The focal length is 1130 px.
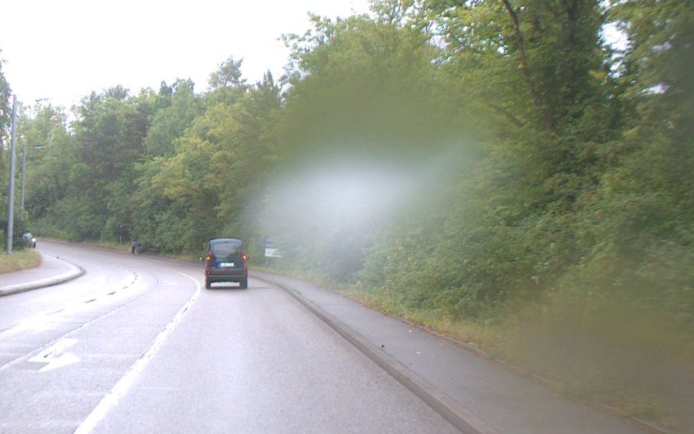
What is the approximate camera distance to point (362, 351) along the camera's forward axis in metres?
17.0

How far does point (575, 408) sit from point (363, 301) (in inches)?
791

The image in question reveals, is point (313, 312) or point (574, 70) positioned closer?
point (574, 70)

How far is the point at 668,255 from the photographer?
1405cm

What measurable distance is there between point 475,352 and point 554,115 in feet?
26.6

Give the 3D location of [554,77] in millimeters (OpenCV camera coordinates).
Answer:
(4225, -2719, 23471)

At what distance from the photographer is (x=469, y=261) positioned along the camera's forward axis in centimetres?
2279

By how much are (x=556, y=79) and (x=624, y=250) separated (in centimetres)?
709

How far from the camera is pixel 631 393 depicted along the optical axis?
1034 cm

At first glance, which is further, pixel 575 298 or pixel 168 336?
pixel 168 336

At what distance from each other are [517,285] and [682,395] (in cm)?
979

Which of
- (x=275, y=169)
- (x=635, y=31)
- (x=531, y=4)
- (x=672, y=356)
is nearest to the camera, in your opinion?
(x=672, y=356)

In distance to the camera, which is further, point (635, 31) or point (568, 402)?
point (635, 31)

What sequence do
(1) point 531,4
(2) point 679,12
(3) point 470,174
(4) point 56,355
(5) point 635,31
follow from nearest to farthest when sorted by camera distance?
(2) point 679,12 < (4) point 56,355 < (5) point 635,31 < (1) point 531,4 < (3) point 470,174

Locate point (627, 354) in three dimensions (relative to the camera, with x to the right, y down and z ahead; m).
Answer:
(2.66, 1.25, 10.99)

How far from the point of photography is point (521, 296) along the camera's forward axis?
20181mm

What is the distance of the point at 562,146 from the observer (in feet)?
71.8

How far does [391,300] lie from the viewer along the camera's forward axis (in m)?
24.9

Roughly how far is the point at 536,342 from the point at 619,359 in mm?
4686

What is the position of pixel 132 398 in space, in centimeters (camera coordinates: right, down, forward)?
(-215, 173, 1115)

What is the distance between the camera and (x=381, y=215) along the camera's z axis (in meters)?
35.2

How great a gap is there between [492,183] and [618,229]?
26.0 feet

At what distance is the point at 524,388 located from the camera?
11735mm
